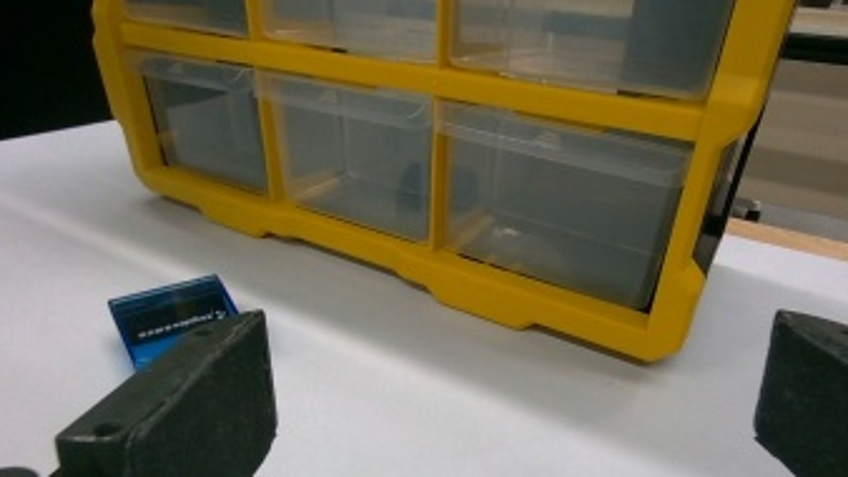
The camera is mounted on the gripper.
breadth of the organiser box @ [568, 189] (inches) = 4.3
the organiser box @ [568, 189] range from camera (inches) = 10.0
